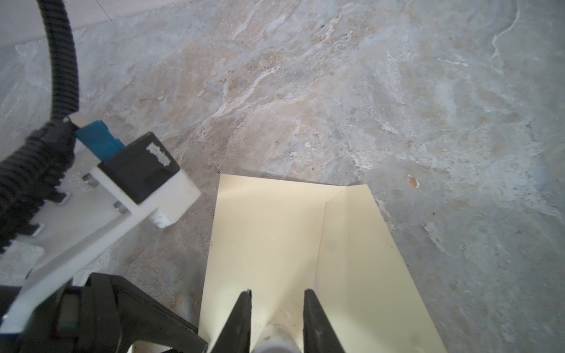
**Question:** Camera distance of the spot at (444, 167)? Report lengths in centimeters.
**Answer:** 16.4cm.

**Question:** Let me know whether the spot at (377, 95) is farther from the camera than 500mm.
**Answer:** No.

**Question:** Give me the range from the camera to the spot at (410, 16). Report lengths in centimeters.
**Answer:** 21.8cm.

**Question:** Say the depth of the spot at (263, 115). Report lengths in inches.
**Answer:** 8.3in.

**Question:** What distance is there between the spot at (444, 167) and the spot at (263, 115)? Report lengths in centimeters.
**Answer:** 16.9cm.

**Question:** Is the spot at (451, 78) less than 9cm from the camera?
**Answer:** No.

